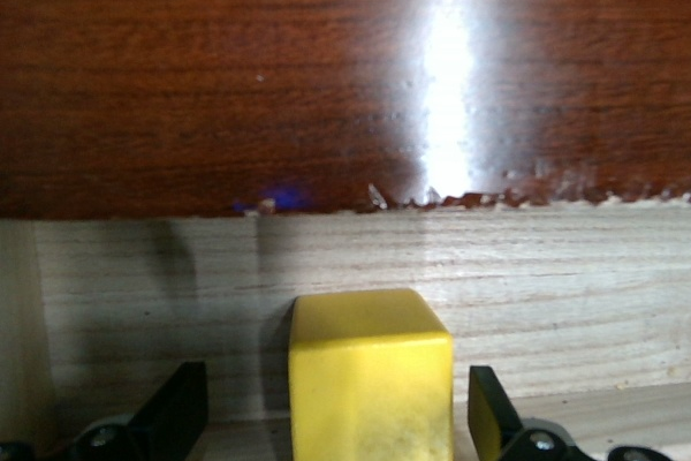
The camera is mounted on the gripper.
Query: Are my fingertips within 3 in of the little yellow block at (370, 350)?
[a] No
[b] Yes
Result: [b]
